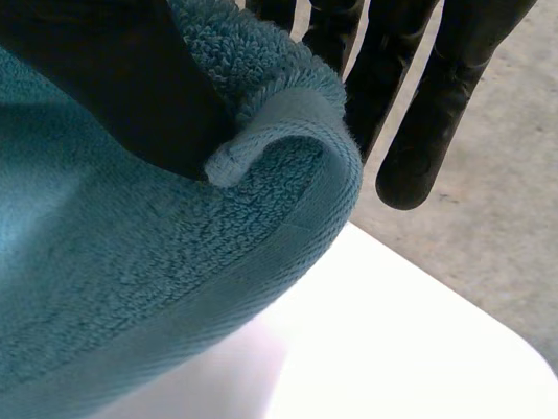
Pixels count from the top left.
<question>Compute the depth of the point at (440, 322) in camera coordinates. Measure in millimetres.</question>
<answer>503 mm</answer>
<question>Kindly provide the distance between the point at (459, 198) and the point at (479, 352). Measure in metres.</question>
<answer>0.207 m</answer>
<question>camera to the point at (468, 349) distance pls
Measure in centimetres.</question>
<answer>47.6 cm</answer>
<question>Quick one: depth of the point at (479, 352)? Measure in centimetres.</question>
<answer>48.0 cm</answer>
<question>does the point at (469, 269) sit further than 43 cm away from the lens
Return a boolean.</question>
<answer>True</answer>
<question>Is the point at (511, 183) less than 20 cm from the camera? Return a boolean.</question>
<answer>False</answer>
